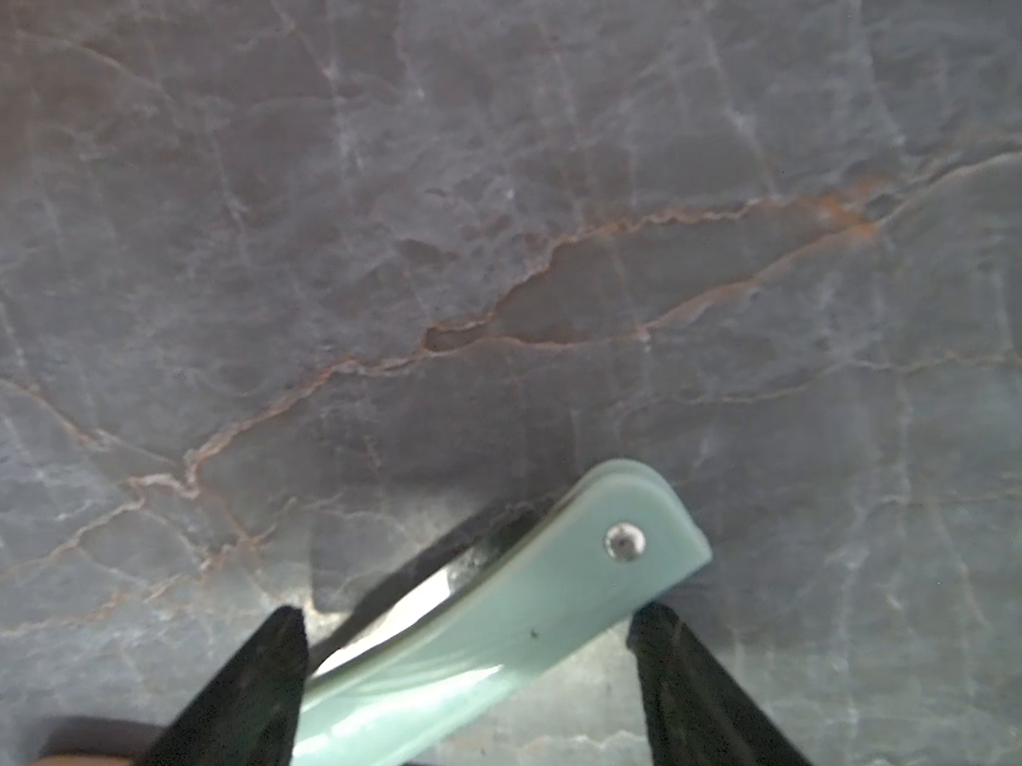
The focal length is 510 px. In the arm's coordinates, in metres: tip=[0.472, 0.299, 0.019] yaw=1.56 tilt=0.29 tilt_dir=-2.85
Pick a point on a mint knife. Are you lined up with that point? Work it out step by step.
Mint knife: pixel (521, 590)
Going straight down, the gripper lands at: (466, 641)
Offset right in the picture: about 0.010 m
Offset up in the picture: about 0.013 m
Picture right, in the arm's axes = (cos(yaw), sin(yaw)) = (cos(1.56), sin(1.56)) = (0.011, 1.000)
Picture up, in the arm's axes = (-sin(yaw), cos(yaw)) = (-1.000, 0.011)
Move = offset right * picture right + offset up * picture up = 0.010 * (0.011, 1.000) + 0.013 * (-1.000, 0.011) = (-0.013, 0.010) m
Goal = tip + move = (0.472, 0.299) + (-0.013, 0.010) = (0.459, 0.309) m
Distance to move = sqrt((-0.013)^2 + 0.010^2) = 0.016 m
Lined up (within 0.02 m)? 0.016 < 0.02, so yes
